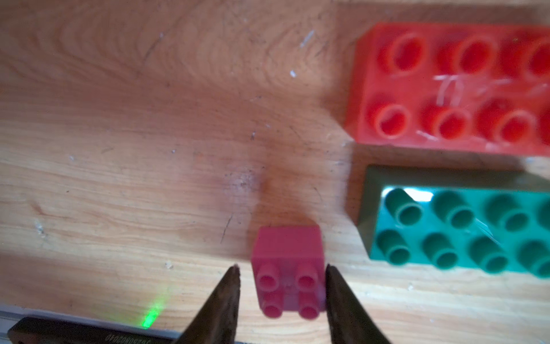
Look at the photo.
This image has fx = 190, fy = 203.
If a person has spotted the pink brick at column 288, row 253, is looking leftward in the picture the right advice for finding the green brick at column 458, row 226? no
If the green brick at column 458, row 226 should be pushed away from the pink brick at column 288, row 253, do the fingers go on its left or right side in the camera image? left
